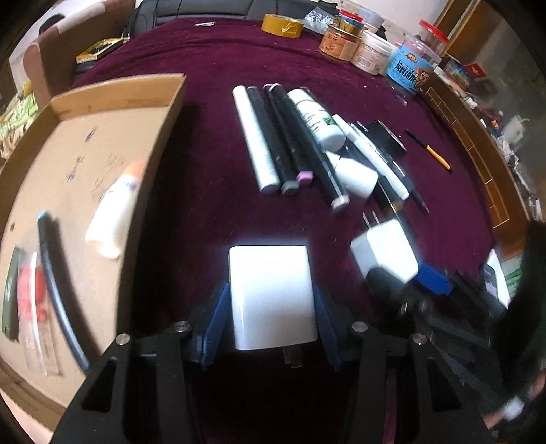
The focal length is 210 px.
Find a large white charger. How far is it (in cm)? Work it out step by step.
Position in the image: (270, 278)
Opposite edges: (231, 299), (312, 291)
Span in the image = √((312 - 231)² + (299 - 291)²) = 81 px
Real span ≈ 4.4 cm
Distance from the camera = focal length · real span / span in the image = 210 · 4.4 / 81 = 11.4 cm
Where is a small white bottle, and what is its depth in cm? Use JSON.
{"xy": [327, 133], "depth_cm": 16.6}
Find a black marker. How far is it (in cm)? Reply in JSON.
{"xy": [323, 168], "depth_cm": 15.6}
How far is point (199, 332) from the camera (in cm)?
7.3
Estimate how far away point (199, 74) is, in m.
0.213
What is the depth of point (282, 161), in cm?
16.1
